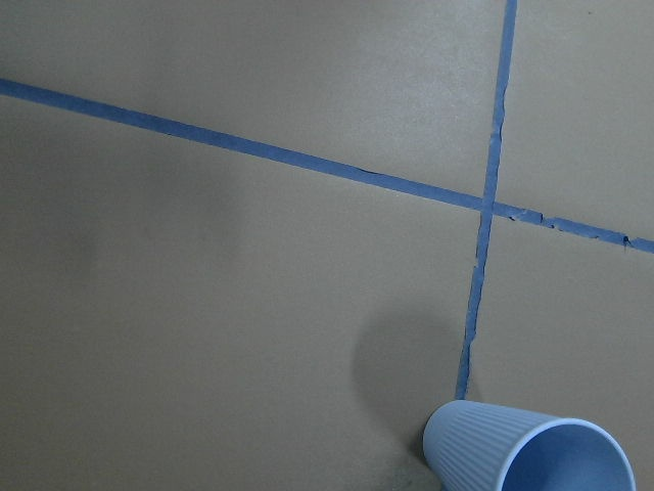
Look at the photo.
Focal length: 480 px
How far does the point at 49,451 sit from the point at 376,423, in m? roughly 0.20 meters
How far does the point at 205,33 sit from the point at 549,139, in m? roughly 0.27 meters
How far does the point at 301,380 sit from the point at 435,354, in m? roughly 0.10 meters
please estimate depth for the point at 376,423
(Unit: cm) Roughly 33 centimeters.
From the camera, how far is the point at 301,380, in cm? Looks like 32 centimeters.
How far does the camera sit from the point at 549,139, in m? About 0.38 meters from the camera.
